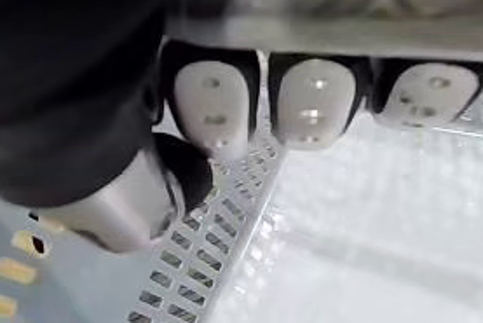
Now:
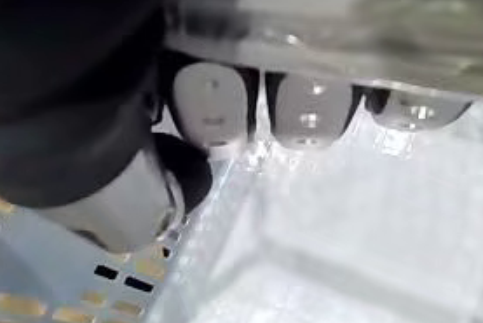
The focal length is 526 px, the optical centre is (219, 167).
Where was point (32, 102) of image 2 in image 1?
on the gripper
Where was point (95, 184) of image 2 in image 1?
on the gripper
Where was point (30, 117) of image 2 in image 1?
on the gripper
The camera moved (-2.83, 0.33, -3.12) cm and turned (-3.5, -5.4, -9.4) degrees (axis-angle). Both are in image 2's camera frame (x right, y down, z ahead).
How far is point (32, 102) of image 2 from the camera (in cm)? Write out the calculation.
Same point in image 1: it moves with the camera, so can't triangulate
Estimated depth: about 6.4 cm
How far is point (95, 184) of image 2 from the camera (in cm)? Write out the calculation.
Same point in image 1: it moves with the camera, so can't triangulate
Estimated depth: about 8.4 cm
